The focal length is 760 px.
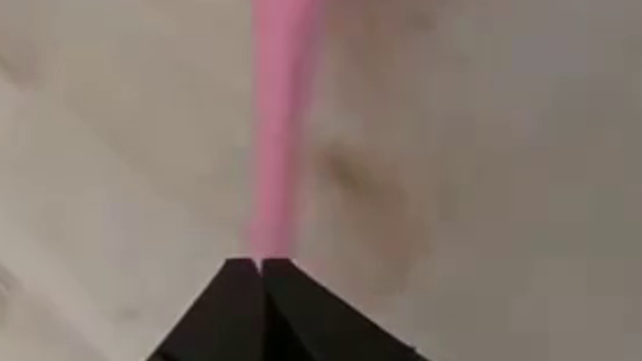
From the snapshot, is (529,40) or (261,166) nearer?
(529,40)

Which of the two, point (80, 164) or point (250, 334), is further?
point (80, 164)

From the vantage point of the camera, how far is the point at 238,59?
0.157 metres

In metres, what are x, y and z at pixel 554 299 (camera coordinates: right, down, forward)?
(0.040, 0.021, 0.144)

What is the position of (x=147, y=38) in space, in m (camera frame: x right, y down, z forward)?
(-0.039, -0.032, 0.163)

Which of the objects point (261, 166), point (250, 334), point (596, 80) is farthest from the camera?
point (261, 166)

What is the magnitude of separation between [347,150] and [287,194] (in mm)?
16

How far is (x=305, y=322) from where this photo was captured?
0.084 meters

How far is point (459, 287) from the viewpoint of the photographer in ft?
0.491

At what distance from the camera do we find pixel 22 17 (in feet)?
0.573

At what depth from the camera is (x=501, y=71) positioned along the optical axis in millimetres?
140

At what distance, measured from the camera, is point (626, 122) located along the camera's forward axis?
5.30 inches

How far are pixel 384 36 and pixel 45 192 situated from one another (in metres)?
0.094

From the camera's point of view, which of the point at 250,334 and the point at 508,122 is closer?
the point at 250,334

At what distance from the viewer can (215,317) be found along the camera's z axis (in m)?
0.083

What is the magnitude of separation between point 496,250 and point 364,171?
2.8 cm

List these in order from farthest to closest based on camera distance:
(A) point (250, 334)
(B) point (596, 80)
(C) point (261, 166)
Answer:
1. (C) point (261, 166)
2. (B) point (596, 80)
3. (A) point (250, 334)

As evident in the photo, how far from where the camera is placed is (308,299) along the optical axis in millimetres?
91

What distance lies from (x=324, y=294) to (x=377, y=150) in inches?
2.38

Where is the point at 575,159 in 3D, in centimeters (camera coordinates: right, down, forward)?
(4.2, -0.4, 13.9)

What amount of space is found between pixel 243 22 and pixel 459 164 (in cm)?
5.1

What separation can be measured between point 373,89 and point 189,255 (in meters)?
0.057

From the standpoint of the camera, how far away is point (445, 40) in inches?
5.57
